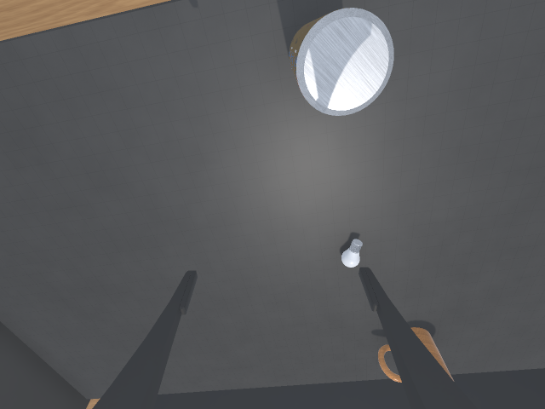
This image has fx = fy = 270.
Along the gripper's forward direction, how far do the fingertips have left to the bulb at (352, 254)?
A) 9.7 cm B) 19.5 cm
B) 19.5 cm
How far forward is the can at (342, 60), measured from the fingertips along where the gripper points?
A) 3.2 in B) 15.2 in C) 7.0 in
A) 3.2 in
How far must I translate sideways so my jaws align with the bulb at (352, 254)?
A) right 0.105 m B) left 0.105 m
A) right 0.105 m
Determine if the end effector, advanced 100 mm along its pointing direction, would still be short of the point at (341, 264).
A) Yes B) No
A) Yes
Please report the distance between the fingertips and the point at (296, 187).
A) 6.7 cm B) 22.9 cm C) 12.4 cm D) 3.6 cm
B) 22.9 cm
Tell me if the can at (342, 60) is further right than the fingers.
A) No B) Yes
B) Yes
